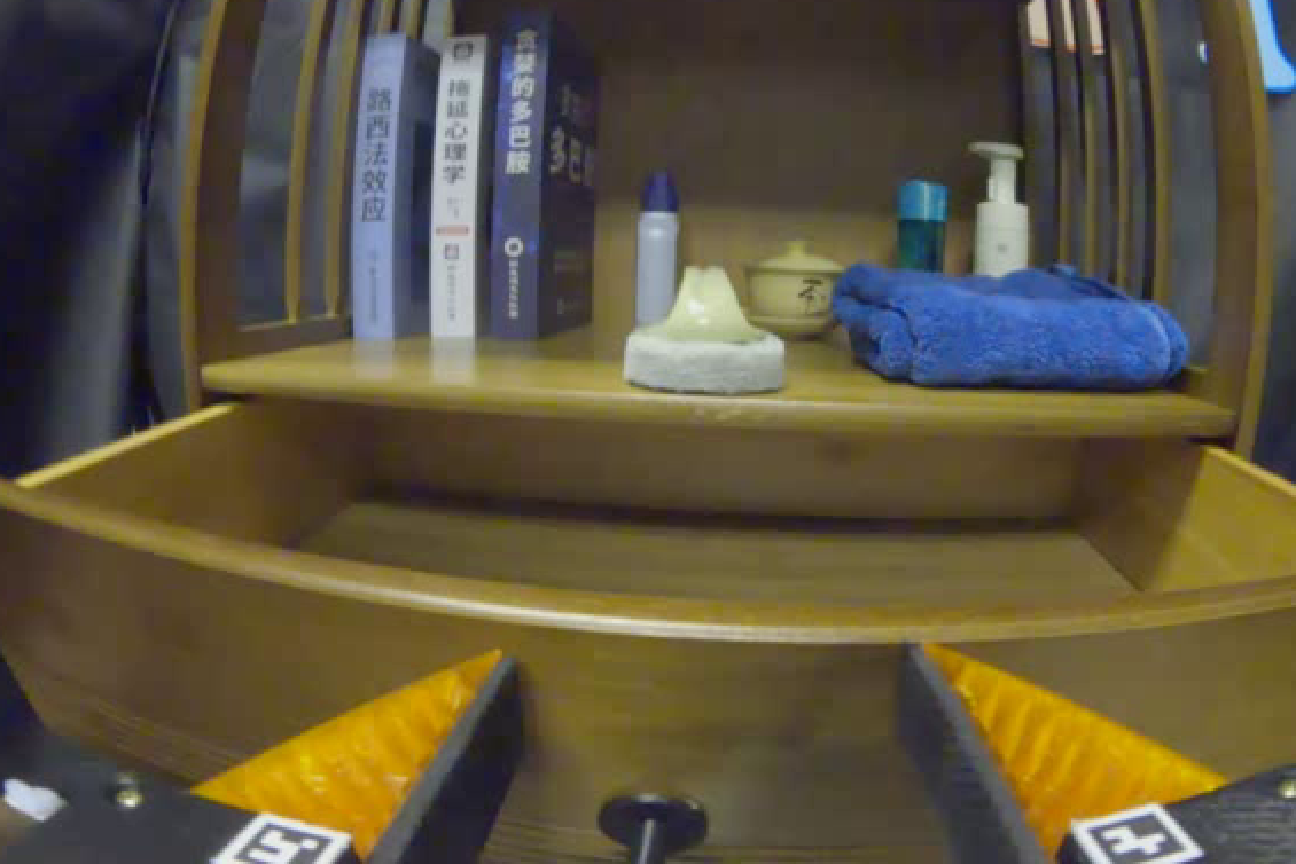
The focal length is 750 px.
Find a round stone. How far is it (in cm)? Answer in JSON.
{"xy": [705, 356], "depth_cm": 33.1}
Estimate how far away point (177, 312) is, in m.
0.62
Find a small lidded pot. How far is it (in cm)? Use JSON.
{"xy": [794, 289], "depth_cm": 55.4}
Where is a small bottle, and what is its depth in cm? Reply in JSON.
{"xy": [657, 248], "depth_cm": 56.8}
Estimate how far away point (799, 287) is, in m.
0.55
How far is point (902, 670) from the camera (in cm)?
14.5
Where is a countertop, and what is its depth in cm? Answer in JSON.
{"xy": [430, 379], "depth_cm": 34.1}
